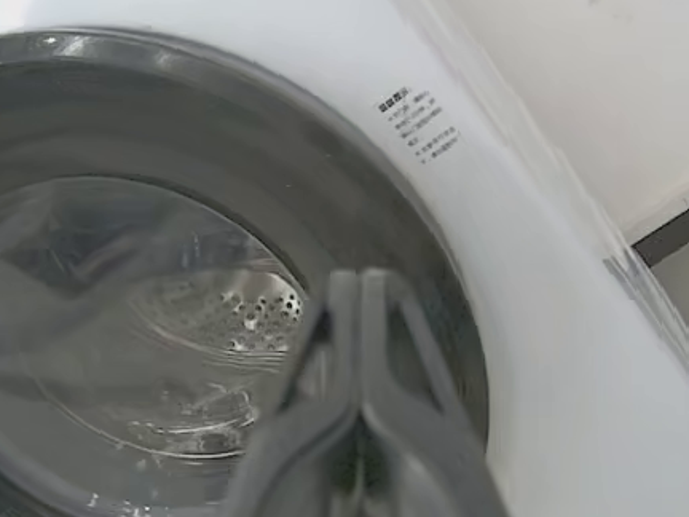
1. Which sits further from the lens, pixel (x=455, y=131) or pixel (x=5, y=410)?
Pixel (x=5, y=410).
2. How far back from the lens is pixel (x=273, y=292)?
56.0 centimetres.
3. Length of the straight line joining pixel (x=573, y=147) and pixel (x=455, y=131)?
65.4 centimetres.
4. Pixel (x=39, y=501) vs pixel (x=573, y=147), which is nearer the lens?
Pixel (x=39, y=501).
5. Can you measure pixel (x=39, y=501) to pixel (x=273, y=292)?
26.1 centimetres.
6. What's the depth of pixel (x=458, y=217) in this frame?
47.8 centimetres.
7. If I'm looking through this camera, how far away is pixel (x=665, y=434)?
53.4 centimetres.
